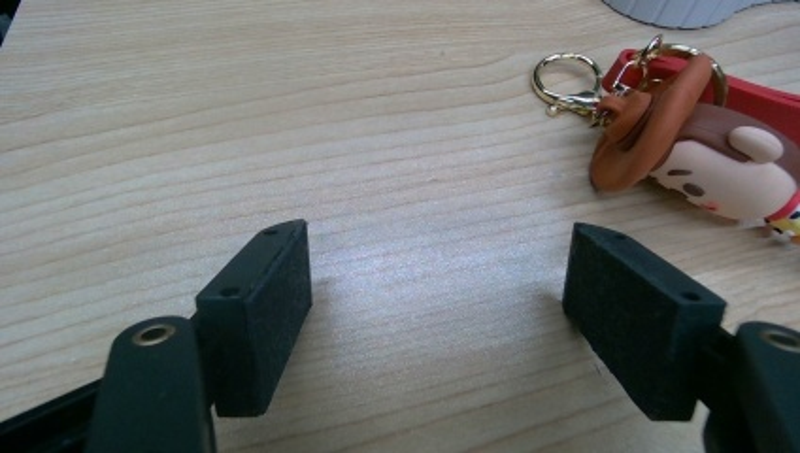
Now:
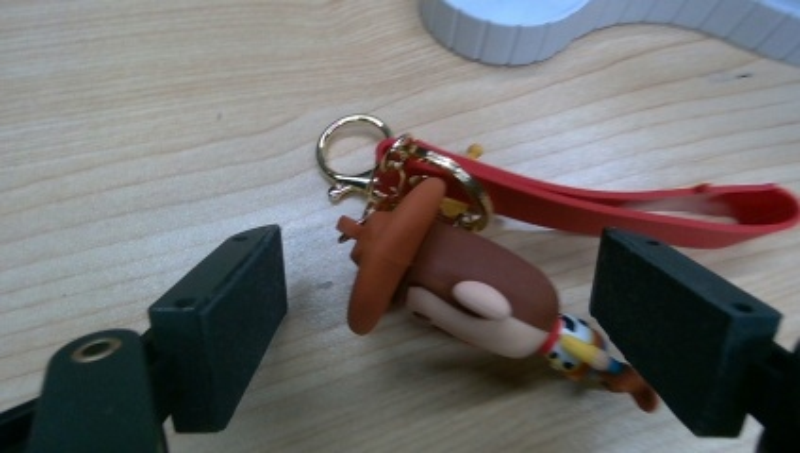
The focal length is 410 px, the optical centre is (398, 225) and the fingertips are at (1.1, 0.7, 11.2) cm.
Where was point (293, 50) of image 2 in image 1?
[493, 11]
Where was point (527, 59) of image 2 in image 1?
[698, 24]
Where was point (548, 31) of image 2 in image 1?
out of view
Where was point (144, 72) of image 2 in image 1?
[375, 21]
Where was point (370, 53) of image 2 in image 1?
[558, 16]
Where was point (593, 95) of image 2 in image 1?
[761, 52]
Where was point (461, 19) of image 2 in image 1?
out of view
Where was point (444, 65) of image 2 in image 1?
[623, 26]
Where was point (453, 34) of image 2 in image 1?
[634, 1]
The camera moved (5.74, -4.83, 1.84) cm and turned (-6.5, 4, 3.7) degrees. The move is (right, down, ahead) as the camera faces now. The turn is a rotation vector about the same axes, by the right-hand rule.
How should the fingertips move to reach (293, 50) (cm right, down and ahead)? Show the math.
In image 1: (493, 11)
Lens distortion: small
Without the rotation = (493, 11) rotated by (6.5, -4, -3.7) degrees = (453, -54)
Parallax in x = 453 - 293 = 160 px
Pixels from centre = 453 - 398 = 55 px
Depth = (focal length * move right - pixels from centre * move ahead) / parallax = (410 * 5.74 - 55 * 1.84) / 160 = (2353.4 - 101.2) / 160 = 2252.2 / 160 = 14.1 cm
Right of the camera = (x - centre x) * depth / focal length = (293 - 398) * 14.1 / 410 = -3.6 cm
Down from the camera = (y - centre y) * depth / focal length = (50 - 225) * 14.1 / 410 = -6.0 cm
Offset = (right, down, depth) - fingertips = (-3.6, -6.0, 14.1) - (1.1, 0.7, 11.2) = (-4.7, -6.7, 2.9) cm
Between the fingers? no
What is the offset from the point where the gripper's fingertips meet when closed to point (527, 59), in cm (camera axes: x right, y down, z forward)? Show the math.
In image 1: (698, 24)
Lens distortion: small
Without the rotation = (698, 24) rotated by (6.5, -4, -3.7) degrees = (659, -45)
Parallax in x = 659 - 527 = 132 px
Pixels from centre = 659 - 398 = 261 px
Depth = (focal length * move right - pixels from centre * move ahead) / parallax = (410 * 5.74 - 261 * 1.84) / 132 = (2353.4 - 480.24) / 132 = 1873.16 / 132 = 14.2 cm
Right of the camera = (x - centre x) * depth / focal length = (527 - 398) * 14.2 / 410 = 4.5 cm
Down from the camera = (y - centre y) * depth / focal length = (59 - 225) * 14.2 / 410 = -5.7 cm
Offset = (right, down, depth) - fingertips = (4.5, -5.7, 14.2) - (1.1, 0.7, 11.2) = (3.4, -6.4, 3.0) cm
Between the fingers? no
